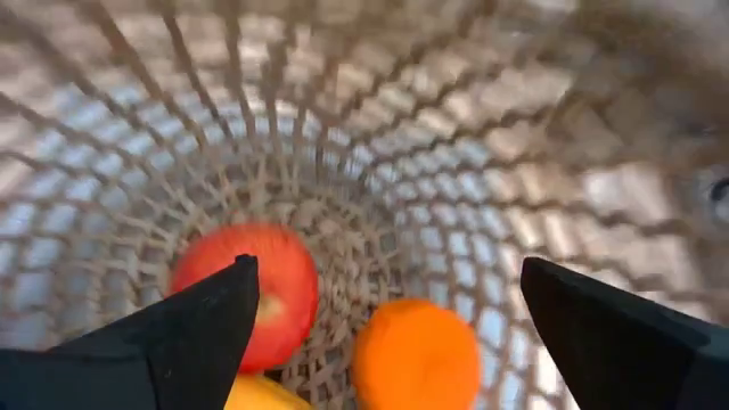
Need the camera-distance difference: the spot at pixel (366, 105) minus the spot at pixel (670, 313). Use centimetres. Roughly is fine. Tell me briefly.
The spot at pixel (366, 105) sits 16 cm further back.
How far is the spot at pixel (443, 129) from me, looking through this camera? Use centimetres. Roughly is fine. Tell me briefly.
Depth: 21 cm.
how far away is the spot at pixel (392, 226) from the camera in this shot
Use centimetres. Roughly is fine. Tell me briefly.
29 cm from the camera.
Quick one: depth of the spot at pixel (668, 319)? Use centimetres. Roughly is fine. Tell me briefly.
About 7 cm from the camera.
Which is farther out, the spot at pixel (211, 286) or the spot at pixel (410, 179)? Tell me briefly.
The spot at pixel (410, 179) is the more distant one.
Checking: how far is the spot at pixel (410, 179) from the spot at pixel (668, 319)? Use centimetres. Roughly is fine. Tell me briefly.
Looks like 21 cm.
